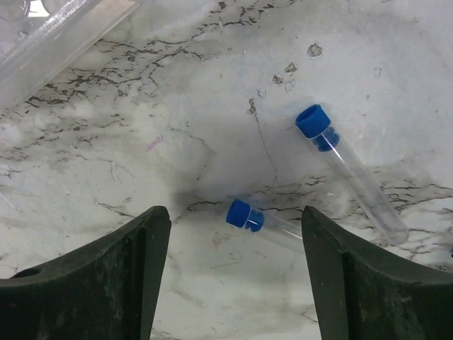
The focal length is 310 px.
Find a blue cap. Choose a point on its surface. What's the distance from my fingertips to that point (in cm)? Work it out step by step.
Where the fingertips would meet: pixel (234, 213), depth ≈ 14.9 cm
Blue cap: pixel (311, 119), depth ≈ 13.2 cm
Ahead = object depth − fingertip depth = 13.2 − 14.9 = -1.7 cm
Right of the fingertips ≈ 3.4 cm
Down from the fingertips ≈ -4.2 cm
Distance = √(ahead² + right² + down²) = √((-1.7)² + 3.4² + (-4.2)²) = 5.7 cm
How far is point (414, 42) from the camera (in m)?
0.126
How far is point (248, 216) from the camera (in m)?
0.156
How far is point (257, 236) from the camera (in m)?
0.169
